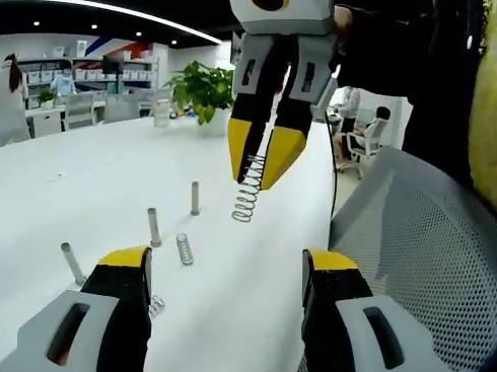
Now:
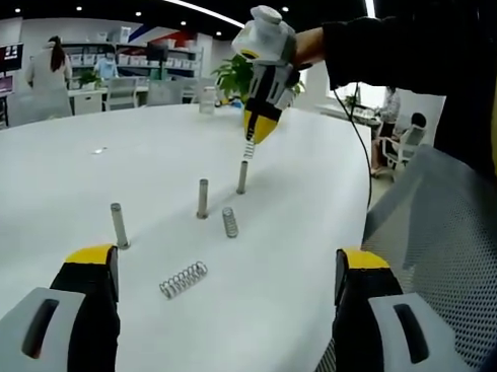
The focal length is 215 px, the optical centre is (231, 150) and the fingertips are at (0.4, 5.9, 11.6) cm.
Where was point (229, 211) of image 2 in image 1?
[183, 236]
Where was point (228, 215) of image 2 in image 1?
[182, 241]
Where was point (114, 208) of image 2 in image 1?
[64, 248]
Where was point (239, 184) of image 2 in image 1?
[193, 206]
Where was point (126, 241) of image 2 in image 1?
[83, 278]
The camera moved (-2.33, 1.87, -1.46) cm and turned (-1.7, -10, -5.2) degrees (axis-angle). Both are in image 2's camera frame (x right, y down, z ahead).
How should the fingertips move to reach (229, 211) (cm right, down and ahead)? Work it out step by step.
Match in image 1: (183, 236)
Lens distortion: too large to triangulate
Depth ≈ 30.2 cm
Right of the camera ≈ -0.2 cm
Down from the camera ≈ 8.8 cm
From the fingertips = (right, down, depth) - fingertips = (-0.2, 8.8, 30.2) - (0.4, 5.9, 11.6) = (-0.6, 2.9, 18.6) cm
Would closing now pinch that exact spot? no
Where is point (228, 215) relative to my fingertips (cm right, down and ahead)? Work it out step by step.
Match in image 1: (182, 241)
Lens distortion: too large to triangulate
Depth ≈ 29.4 cm
Right of the camera ≈ -0.4 cm
Down from the camera ≈ 9.2 cm
From the fingertips = (right, down, depth) - fingertips = (-0.4, 9.2, 29.4) - (0.4, 5.9, 11.6) = (-0.8, 3.3, 17.8) cm
Would closing now pinch that exact spot? no
